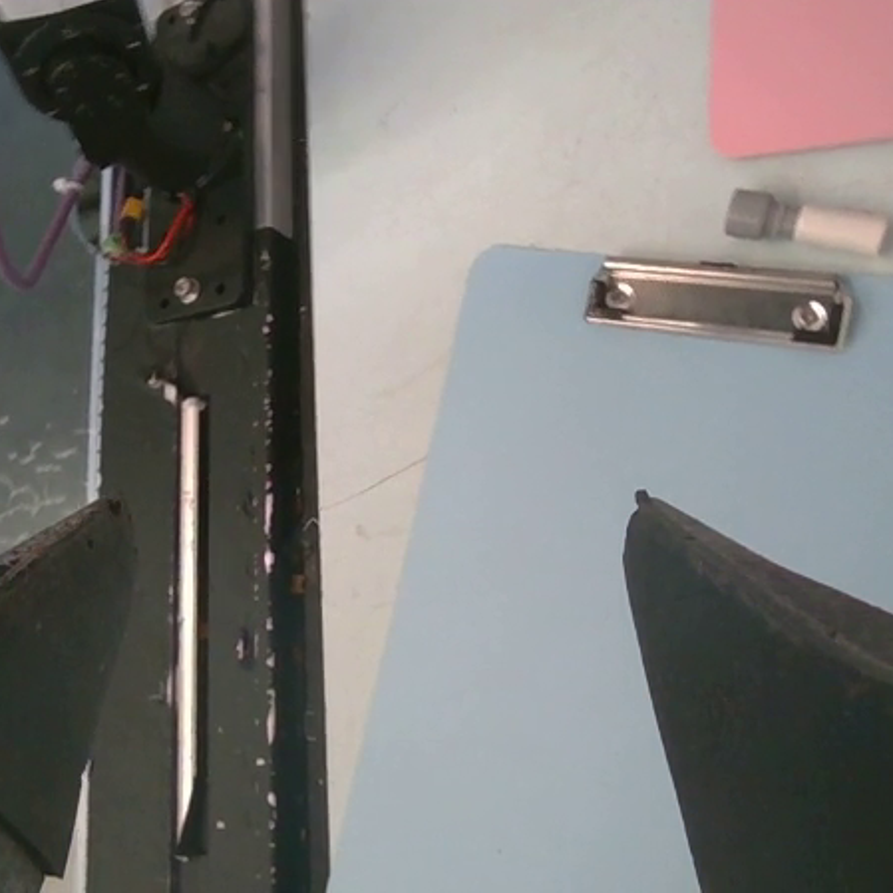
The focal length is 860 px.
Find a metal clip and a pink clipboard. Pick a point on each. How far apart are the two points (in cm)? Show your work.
Metal clip: pixel (722, 301), depth: about 33.6 cm
Pink clipboard: pixel (886, 36), depth: about 32.7 cm
Offset across the image: about 11.8 cm
Depth offset = 33.6 - 32.7 = 0.9 cm
Total distance = sqrt(offset across the image^2 + depth offset^2) = sqrt(11.8^2 + 0.9^2) = 11.8 cm
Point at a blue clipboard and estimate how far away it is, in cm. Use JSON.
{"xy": [840, 456], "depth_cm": 31.1}
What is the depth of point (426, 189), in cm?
41.8
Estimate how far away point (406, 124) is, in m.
0.430
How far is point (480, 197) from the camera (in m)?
0.402
